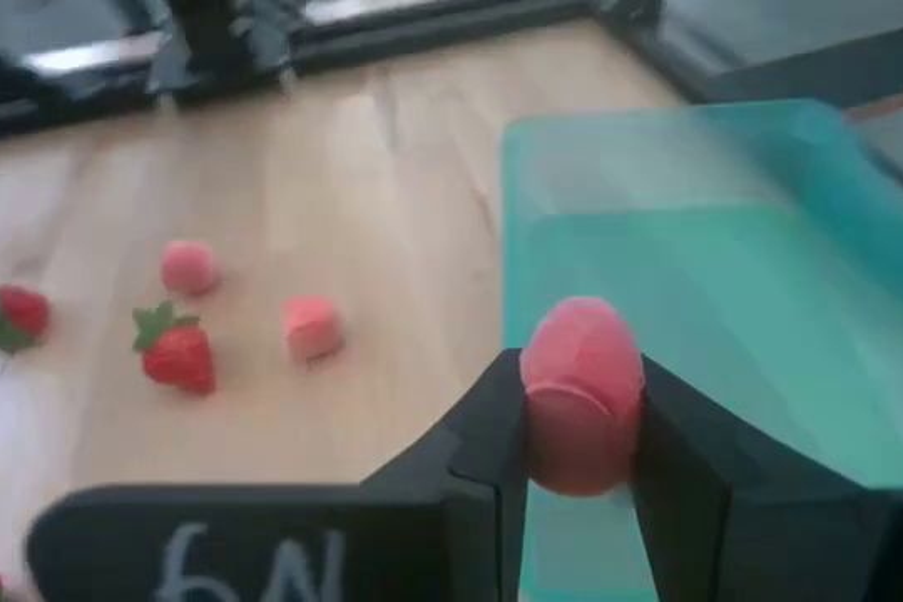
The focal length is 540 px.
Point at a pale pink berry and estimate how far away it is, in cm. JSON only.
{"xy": [581, 388], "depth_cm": 8.4}
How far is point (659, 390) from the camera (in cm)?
8.9
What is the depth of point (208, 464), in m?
0.251
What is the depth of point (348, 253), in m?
0.344
